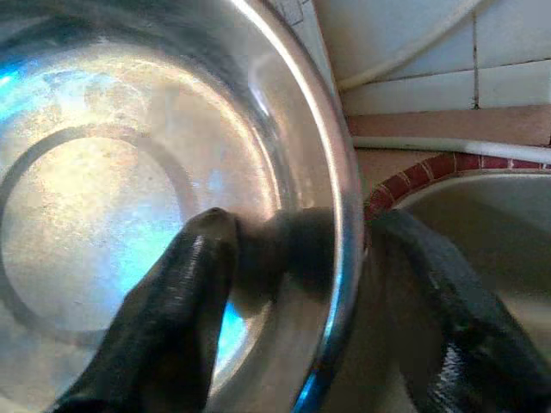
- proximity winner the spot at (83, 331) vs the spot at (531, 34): the spot at (83, 331)
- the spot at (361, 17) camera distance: 31.9 cm
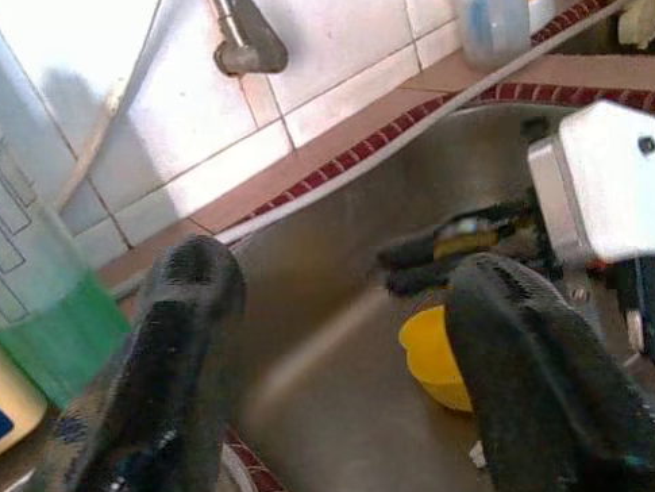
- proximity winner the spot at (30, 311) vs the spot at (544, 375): the spot at (544, 375)
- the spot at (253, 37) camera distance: 43.4 cm
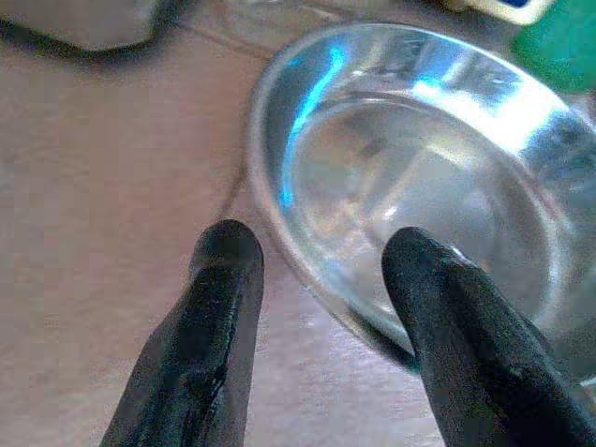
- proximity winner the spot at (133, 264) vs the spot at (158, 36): the spot at (133, 264)
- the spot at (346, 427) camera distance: 11.9 cm
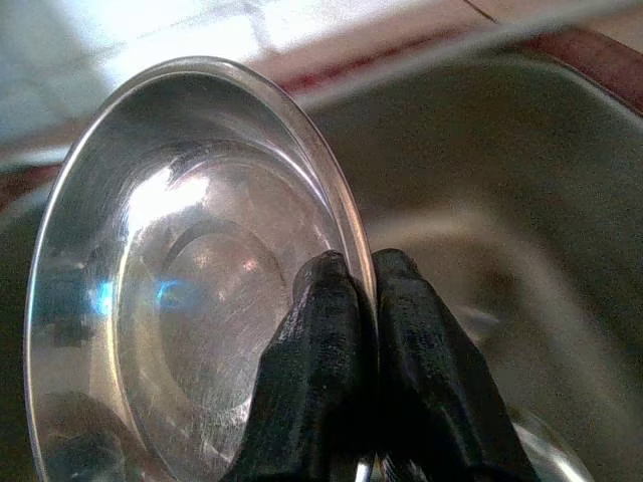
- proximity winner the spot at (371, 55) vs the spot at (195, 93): the spot at (195, 93)
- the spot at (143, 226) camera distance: 17.1 cm
